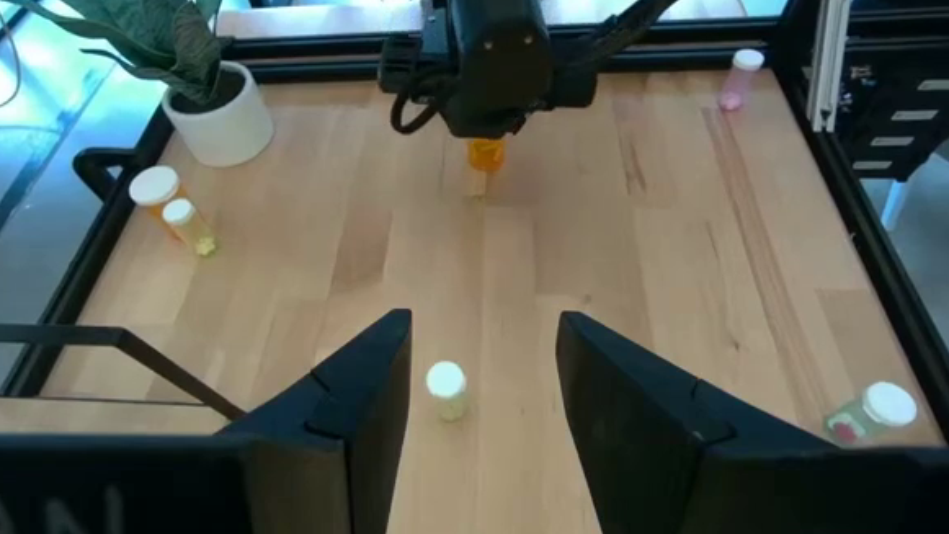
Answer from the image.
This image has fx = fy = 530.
Q1. Which is the closer of the smaller bottle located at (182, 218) and the small cap located at (446, 381) to the gripper's fingertips?
A1. small cap

Q2. Getting the smaller bottle to the white cap located at (889, 405) means moving it which way on screen, right or left?
A2. right

Q3. Suppose the smaller bottle doesn't move. Would the white cap located at (889, 405) have to travel farther from the camera or closer to the camera to reach it?
A3. farther

Q4. If the robot picked up the white cap located at (889, 405), which way would it have to carry it in the image to reach the smaller bottle, down or up?
A4. up

